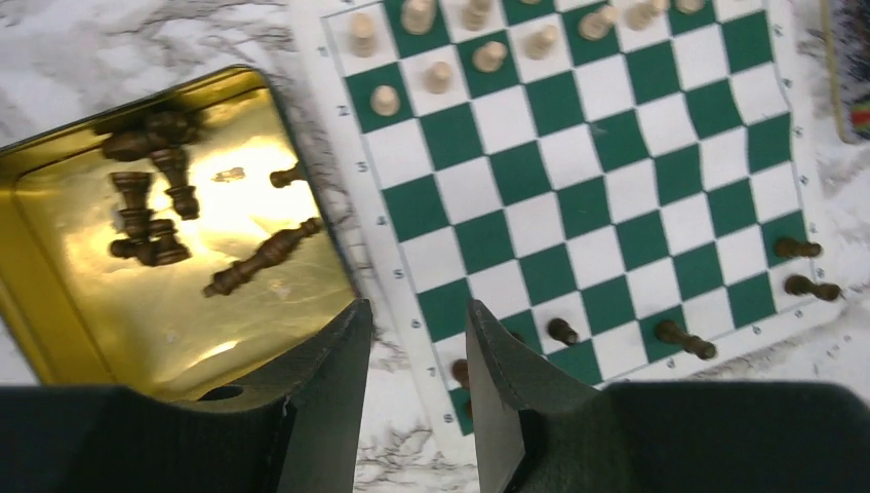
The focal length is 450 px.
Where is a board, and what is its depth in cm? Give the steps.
Pixel: (581, 190)
Endpoints: (365, 235), (810, 100)
Size in pixels = √((810 - 365)² + (235 - 100)²) = 465 px
Actual size ≈ 33.5 cm
Depth = focal length × actual size / size in pixels = 450 × 33.5 / 465 = 32.4 cm
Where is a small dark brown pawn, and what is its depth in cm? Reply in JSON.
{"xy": [789, 249], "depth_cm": 32.5}
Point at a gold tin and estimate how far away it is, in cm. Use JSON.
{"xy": [113, 320], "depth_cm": 27.7}
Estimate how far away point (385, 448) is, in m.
0.32
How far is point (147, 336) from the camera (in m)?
0.28
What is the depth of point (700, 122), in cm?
31.3
